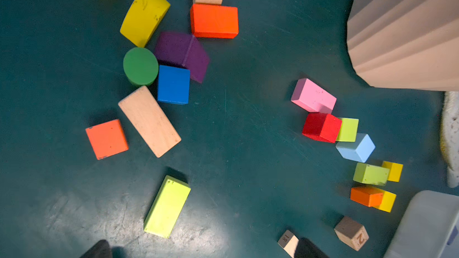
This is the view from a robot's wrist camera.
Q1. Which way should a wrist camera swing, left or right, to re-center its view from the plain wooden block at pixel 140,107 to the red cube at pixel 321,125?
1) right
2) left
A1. 1

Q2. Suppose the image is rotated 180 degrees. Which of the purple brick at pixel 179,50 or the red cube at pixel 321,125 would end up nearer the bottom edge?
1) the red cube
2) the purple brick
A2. 2

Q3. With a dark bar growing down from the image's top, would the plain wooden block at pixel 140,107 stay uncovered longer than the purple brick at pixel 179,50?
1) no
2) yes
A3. 2

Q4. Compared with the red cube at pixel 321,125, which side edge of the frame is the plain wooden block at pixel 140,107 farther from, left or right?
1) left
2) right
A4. 2

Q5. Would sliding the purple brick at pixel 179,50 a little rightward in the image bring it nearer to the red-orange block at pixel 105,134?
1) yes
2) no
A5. 2

